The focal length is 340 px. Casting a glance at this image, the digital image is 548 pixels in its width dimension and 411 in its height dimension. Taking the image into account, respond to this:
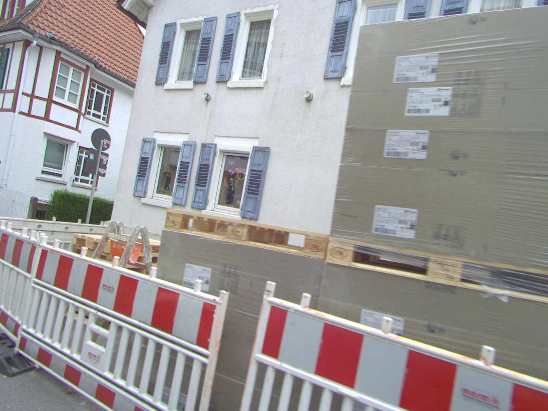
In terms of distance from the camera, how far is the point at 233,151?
773 centimetres

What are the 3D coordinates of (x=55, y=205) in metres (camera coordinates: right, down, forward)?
(-7.82, 0.00, 11.99)

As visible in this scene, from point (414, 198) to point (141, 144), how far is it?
8.69 meters

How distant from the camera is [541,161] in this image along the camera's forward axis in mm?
1584

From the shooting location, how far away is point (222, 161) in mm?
7976

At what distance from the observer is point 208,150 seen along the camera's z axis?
797 centimetres

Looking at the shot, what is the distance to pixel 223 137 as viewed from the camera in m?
7.92

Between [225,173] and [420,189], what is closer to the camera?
[420,189]

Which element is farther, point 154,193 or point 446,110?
point 154,193

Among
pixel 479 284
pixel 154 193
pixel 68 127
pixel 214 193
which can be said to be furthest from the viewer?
pixel 68 127

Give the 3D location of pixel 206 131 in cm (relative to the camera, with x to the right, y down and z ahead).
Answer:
(-162, -171, 815)

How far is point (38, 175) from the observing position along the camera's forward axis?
13.3m

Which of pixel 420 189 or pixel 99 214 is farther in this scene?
pixel 99 214

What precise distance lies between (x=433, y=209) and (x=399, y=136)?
416mm

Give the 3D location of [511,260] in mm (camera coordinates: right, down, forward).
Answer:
(1095, 244, 1565)

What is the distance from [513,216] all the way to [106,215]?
47.0 ft

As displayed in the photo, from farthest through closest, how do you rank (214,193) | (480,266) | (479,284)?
(214,193) → (479,284) → (480,266)

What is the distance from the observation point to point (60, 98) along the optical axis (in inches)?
544

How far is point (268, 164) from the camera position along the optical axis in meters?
7.23

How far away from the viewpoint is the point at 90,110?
15376 mm

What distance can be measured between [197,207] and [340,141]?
11.8ft

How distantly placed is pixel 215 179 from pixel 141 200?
238 centimetres

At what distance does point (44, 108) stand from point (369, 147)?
15.3 metres
